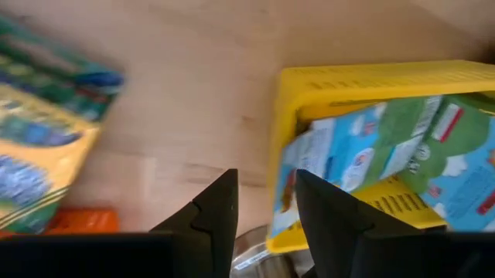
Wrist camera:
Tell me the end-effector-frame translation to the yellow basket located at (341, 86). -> Looks like 31 mm right, 39 mm up and 14 mm forward.
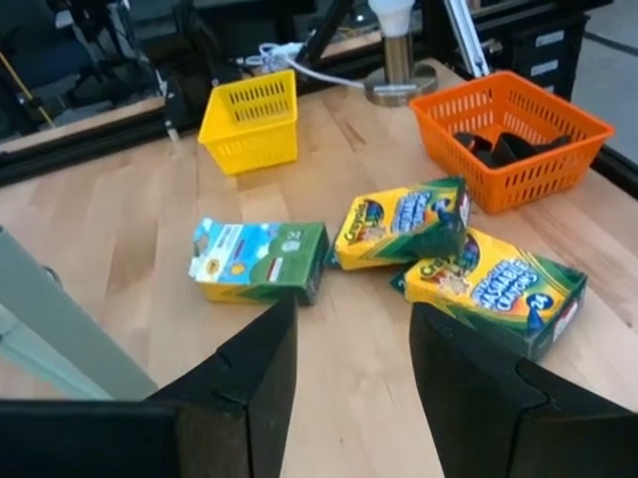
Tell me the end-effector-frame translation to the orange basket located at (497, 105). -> Looks like 190 mm right, 37 mm up and 388 mm forward.
